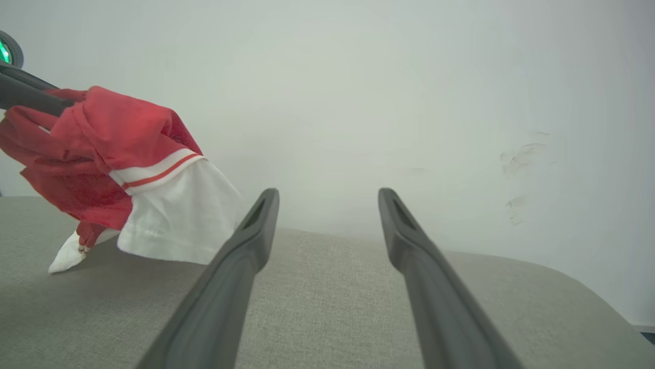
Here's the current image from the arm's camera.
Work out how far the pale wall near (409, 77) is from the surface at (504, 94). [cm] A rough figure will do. I get 18 cm.
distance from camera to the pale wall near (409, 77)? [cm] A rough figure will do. I'd estimate 46 cm.
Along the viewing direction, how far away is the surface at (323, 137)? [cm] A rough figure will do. Its depth is about 52 cm.
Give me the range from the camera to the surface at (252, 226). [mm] About 87 mm from the camera.
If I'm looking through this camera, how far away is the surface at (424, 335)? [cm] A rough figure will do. About 6 cm from the camera.
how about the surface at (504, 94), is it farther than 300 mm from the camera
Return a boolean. true
